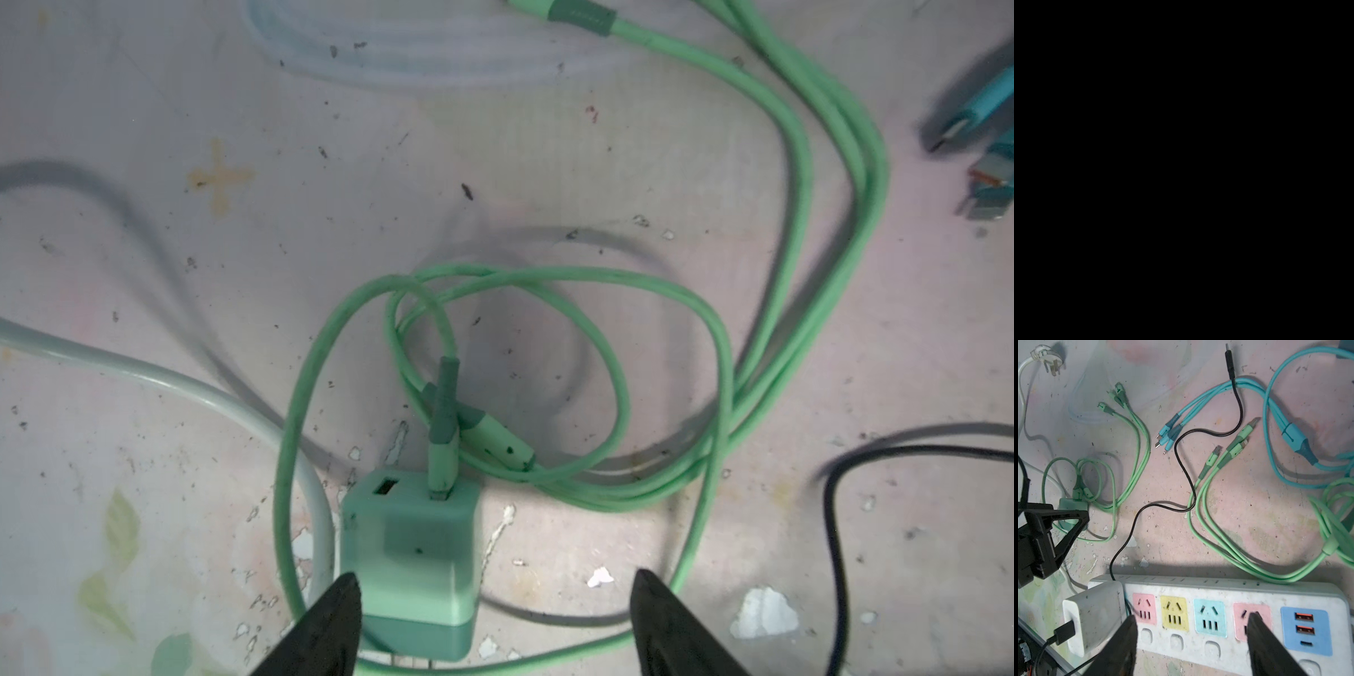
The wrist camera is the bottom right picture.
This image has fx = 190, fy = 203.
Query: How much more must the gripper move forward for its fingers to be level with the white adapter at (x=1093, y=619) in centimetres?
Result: 7.2
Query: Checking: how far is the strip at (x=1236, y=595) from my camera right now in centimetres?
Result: 18.1
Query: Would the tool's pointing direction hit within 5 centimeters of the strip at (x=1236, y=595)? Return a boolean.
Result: false
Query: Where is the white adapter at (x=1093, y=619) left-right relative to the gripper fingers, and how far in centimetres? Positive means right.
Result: -10.0
